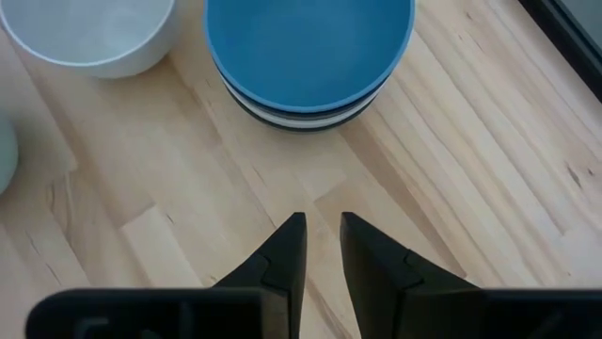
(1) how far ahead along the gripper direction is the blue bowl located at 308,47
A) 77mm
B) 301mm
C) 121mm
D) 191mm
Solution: D) 191mm
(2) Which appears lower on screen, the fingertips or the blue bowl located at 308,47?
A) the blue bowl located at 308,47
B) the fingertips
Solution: B) the fingertips
